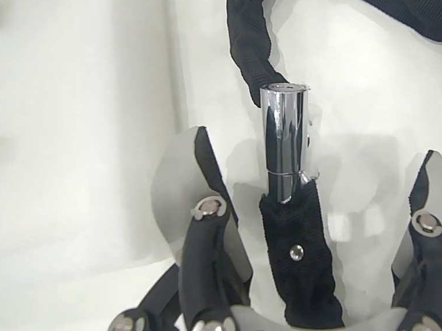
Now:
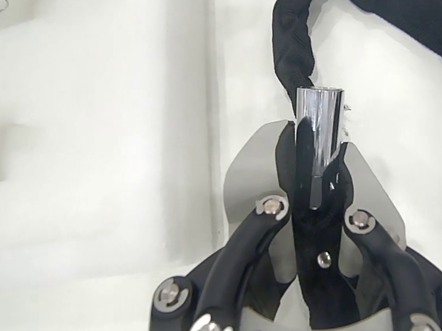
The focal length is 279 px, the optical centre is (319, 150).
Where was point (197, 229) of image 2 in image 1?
hidden
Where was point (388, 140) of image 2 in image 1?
[358, 120]
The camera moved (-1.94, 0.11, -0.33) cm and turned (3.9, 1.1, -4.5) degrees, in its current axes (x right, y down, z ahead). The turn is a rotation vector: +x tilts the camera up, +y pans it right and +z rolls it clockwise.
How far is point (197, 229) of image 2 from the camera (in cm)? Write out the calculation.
Same point in image 1: hidden, so can't triangulate
Depth by eye ≈ 12.5 cm
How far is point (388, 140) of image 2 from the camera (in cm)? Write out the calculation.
Same point in image 1: (358, 120)
Lens distortion: small
Without the rotation = (358, 120) rotated by (-3.9, -1.1, 4.5) degrees = (354, 142)
Shift in x = 354 - 388 = -34 px
Pixels from centre = 354 - 319 = 35 px
Depth = (focal length · move right - pixels from centre · move ahead) / shift = (279 · (-1.94) - 35 · (-0.33)) / (-34) = (-541.26 - (-11.55)) / (-34) = -529.71 / (-34) = 15.6 cm
